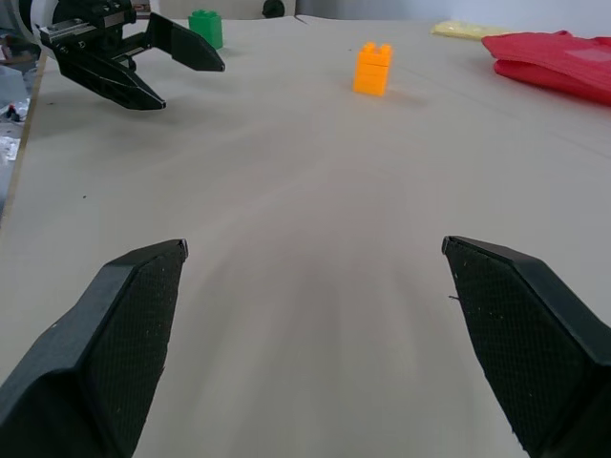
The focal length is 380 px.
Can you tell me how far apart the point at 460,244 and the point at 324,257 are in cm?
8.8

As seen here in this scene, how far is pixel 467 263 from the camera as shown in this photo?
0.301 feet

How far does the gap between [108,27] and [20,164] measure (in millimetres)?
116

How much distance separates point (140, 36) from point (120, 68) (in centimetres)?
6.7

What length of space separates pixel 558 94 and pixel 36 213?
1.682 feet

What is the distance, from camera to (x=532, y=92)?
0.435 metres

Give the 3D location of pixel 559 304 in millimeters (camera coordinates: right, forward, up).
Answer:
(45, 64, -14)

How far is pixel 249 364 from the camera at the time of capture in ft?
0.435

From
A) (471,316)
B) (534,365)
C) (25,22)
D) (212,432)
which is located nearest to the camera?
(534,365)

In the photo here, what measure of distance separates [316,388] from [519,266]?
3.19 inches

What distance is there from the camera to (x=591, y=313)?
0.063m

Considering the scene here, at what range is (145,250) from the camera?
0.288 feet

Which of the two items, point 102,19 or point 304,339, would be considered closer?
point 304,339

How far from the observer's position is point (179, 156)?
10.20 inches

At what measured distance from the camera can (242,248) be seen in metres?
0.182

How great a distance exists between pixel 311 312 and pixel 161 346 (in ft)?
0.258

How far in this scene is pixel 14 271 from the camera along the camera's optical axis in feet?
0.530

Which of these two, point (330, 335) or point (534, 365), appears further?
point (330, 335)

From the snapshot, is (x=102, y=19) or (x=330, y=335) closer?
(x=330, y=335)

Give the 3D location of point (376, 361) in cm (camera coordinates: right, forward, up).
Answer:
(2.8, 13.6, -4.9)

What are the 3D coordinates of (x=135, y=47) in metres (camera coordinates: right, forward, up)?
(-0.133, 0.302, 0.145)

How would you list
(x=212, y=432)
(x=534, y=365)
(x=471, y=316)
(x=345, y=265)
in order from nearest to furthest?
(x=534, y=365) < (x=471, y=316) < (x=212, y=432) < (x=345, y=265)

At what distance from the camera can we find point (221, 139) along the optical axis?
0.283 meters
